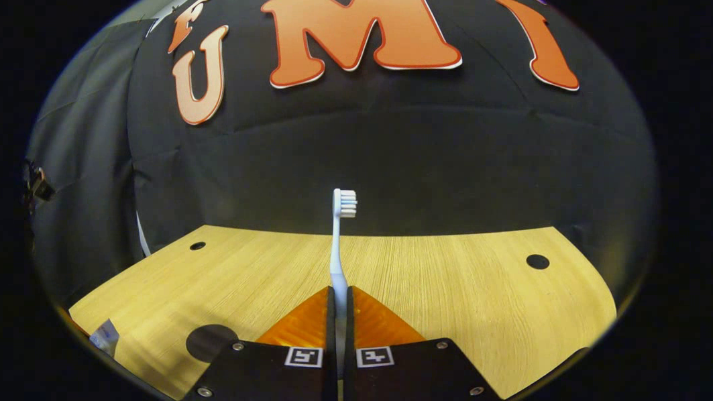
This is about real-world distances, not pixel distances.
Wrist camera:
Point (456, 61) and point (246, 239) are 626 mm apart.
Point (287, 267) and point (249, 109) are 389 mm apart.
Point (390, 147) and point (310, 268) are 285 mm apart.
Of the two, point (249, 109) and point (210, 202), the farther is point (210, 202).
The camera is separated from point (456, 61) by 261 mm.
